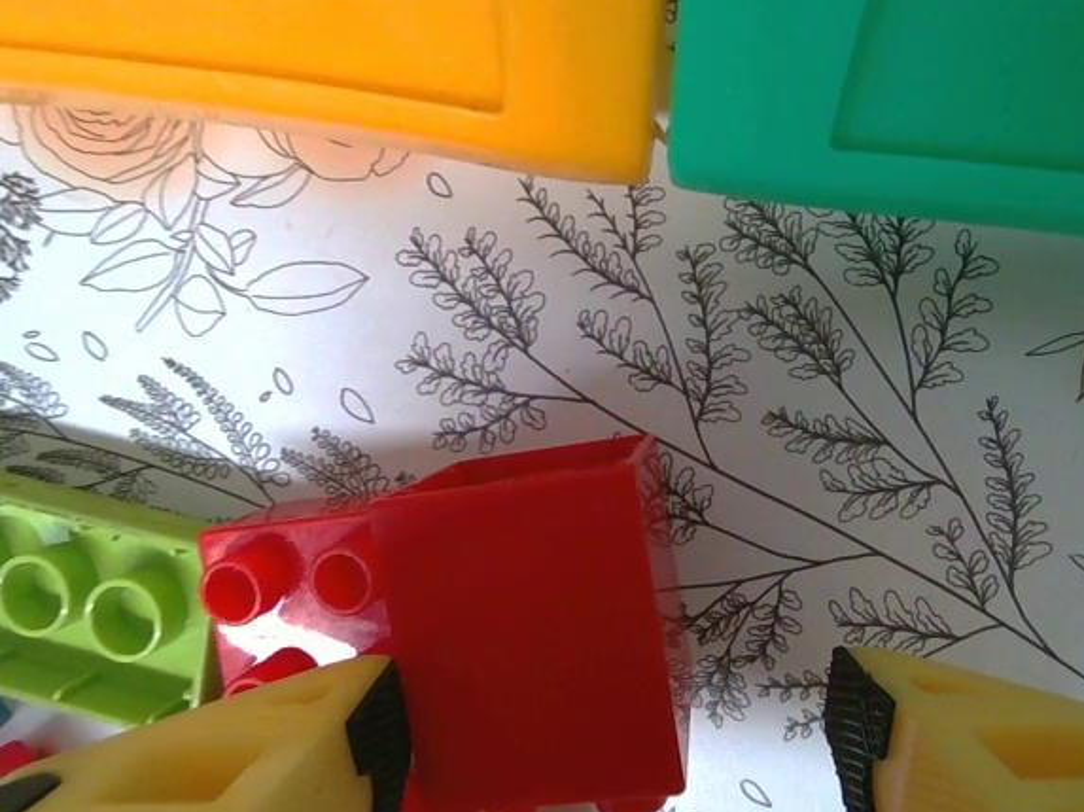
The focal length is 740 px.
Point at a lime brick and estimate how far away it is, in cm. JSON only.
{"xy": [95, 614], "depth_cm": 11.3}
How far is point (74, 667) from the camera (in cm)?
11.9
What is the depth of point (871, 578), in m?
0.11
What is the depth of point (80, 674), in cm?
11.8
